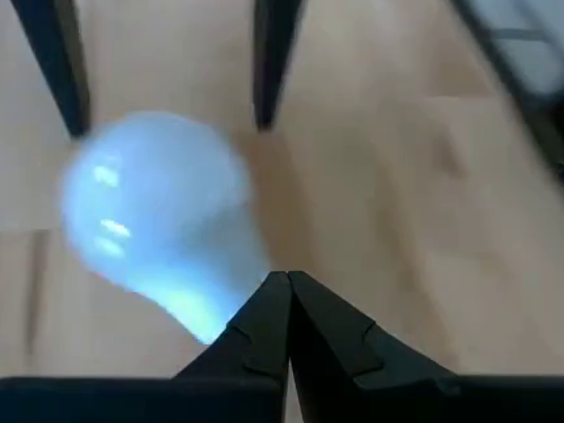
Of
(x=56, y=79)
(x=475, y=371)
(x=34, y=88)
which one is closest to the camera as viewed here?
(x=56, y=79)

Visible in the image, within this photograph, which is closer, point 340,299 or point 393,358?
point 393,358

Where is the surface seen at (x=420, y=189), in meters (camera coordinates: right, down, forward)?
(0.066, -0.011, 0.208)

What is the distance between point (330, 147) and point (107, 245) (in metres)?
0.124

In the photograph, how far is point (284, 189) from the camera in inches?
7.47

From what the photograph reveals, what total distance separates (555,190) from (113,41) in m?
0.241

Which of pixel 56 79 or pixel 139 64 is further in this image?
pixel 139 64

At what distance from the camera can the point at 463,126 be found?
0.780ft

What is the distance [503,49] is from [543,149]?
87mm

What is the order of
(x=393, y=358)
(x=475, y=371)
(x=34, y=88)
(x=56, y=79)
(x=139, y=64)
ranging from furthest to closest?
(x=139, y=64)
(x=34, y=88)
(x=475, y=371)
(x=56, y=79)
(x=393, y=358)

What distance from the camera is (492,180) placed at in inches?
8.73

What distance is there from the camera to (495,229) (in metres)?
0.205

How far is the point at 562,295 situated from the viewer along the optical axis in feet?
0.639

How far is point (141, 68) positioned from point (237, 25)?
65 mm

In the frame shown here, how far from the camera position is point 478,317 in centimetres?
18.0

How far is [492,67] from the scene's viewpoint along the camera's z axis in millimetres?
273

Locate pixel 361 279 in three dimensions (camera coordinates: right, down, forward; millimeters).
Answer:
(32, 28, 176)

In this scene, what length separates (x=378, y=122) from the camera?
8.85 inches

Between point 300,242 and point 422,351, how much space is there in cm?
6.3

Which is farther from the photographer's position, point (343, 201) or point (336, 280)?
point (343, 201)

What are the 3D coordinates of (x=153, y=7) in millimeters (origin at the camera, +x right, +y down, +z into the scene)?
(-72, -114, 233)

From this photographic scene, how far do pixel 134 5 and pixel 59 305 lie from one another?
0.171 meters

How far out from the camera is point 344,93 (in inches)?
9.07
